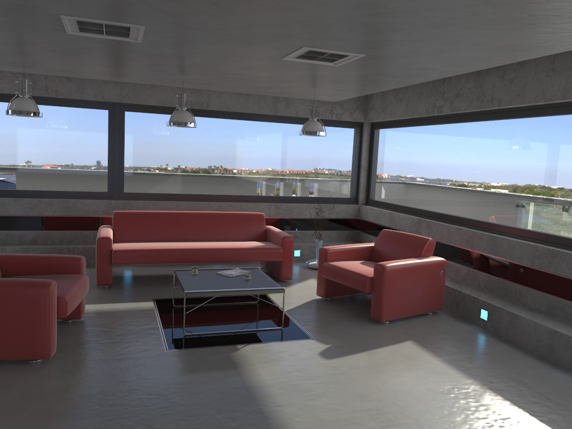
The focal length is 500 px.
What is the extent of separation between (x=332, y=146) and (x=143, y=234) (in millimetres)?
3725

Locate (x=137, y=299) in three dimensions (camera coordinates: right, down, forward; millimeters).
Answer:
(-1757, 1006, 5847)

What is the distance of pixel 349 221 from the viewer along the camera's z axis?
9020 mm

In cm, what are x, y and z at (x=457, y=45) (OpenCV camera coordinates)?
(128, -125, 368)

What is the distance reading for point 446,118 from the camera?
693cm

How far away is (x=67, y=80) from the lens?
7.24 m

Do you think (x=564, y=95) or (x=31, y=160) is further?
(x=31, y=160)

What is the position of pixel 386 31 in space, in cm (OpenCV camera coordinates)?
(69, -125, 338)

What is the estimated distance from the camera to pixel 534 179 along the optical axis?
553 cm

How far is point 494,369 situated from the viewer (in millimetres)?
4339

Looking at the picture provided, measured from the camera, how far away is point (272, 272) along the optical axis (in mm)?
7295

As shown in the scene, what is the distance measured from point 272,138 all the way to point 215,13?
5.35m

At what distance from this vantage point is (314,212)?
877 centimetres

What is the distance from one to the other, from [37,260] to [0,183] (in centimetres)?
314

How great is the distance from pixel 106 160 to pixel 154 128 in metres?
0.88

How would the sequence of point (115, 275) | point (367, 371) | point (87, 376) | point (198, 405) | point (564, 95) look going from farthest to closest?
point (115, 275) → point (564, 95) → point (367, 371) → point (87, 376) → point (198, 405)

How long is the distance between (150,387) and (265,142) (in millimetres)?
5457

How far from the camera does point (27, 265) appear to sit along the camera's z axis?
480 cm

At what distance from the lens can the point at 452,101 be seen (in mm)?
6600

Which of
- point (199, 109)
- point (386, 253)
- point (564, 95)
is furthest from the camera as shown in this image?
point (199, 109)

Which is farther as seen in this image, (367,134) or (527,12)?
(367,134)

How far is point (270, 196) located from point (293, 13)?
5586 millimetres

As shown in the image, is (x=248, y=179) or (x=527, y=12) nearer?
(x=527, y=12)
